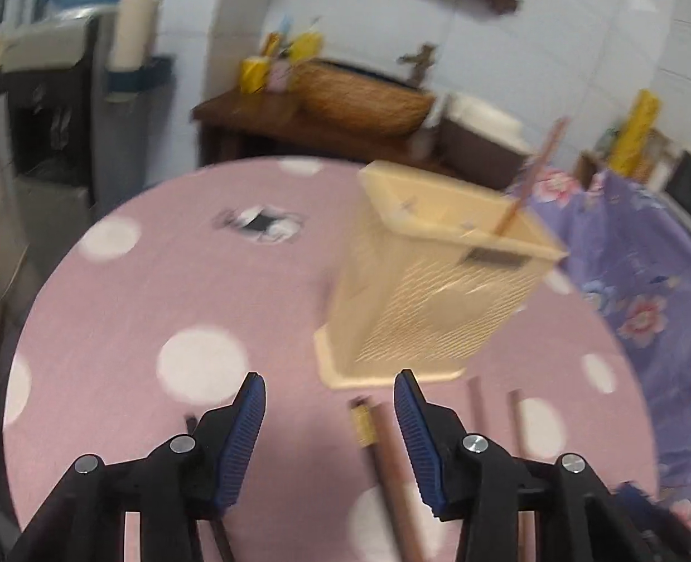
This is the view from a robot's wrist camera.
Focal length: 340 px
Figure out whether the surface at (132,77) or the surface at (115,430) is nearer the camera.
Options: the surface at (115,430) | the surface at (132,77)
the surface at (115,430)
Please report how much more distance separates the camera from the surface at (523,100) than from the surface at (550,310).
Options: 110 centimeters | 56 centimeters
56 centimeters
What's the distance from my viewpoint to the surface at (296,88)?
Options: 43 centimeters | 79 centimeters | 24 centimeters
79 centimeters
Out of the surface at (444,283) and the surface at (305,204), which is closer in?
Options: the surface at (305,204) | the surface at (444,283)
the surface at (444,283)
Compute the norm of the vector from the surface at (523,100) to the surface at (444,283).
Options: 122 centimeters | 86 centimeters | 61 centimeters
122 centimeters
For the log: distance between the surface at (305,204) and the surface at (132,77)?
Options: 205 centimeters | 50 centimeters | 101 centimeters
50 centimeters
